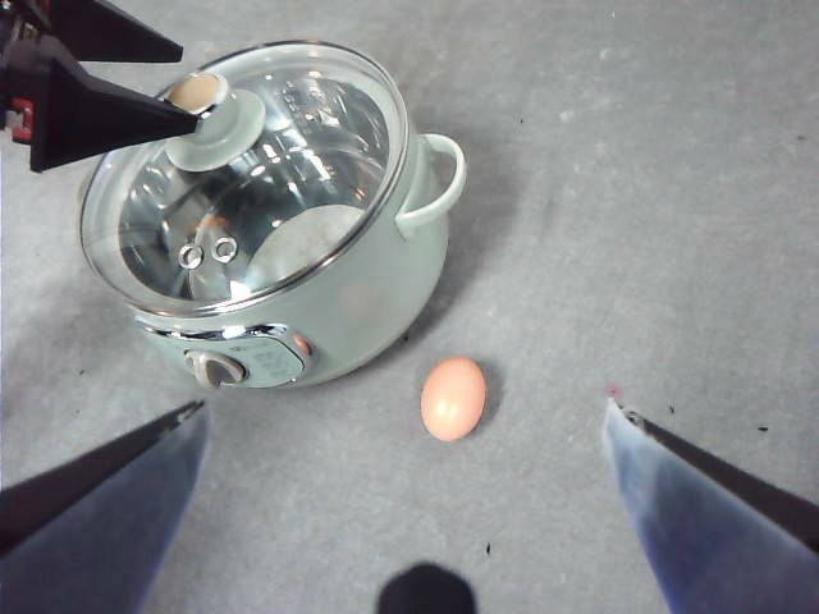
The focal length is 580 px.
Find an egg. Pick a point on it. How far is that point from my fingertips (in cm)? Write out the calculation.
Where the fingertips would meet: at (419, 416), depth ≈ 13.4 cm
Egg: at (453, 397), depth ≈ 38.0 cm
Ahead = object depth − fingertip depth = 38.0 − 13.4 = 24.6 cm
Right of the fingertips ≈ 2.2 cm
Down from the fingertips ≈ 3.5 cm
Straight-line distance = √(ahead² + right² + down²) = √(24.6² + 2.2² + 3.5²) = 24.9 cm
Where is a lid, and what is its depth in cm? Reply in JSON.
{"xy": [206, 220], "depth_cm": 46.5}
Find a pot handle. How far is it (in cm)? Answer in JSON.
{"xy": [407, 220], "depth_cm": 35.8}
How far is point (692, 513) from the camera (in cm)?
10.1
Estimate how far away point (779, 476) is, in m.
0.342
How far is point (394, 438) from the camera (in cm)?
41.4
